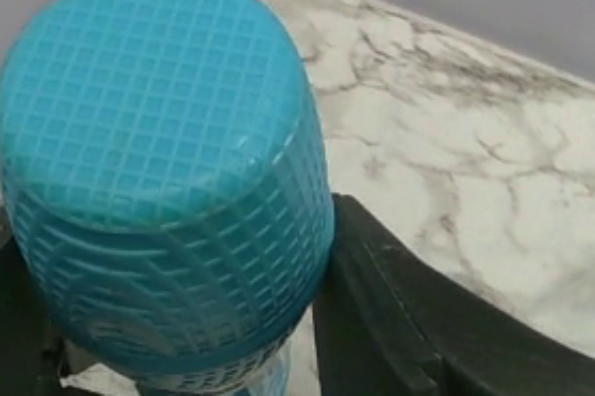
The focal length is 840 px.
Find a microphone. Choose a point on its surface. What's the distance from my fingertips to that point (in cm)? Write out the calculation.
Where the fingertips would meet: at (190, 216), depth ~ 14.9 cm
Microphone: at (161, 148), depth ~ 9.3 cm
Forward = object depth - fingertip depth = 9.3 - 14.9 = -5.6 cm
Right of the fingertips ~ -0.1 cm
Down from the fingertips ~ -1.5 cm
Straight-line distance = sqrt(forward**2 + right**2 + down**2) = sqrt((-5.6)**2 + (-0.1)**2 + (-1.5)**2) = 5.8 cm
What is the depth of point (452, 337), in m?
0.084
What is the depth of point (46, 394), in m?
0.164
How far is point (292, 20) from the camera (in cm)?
63.0
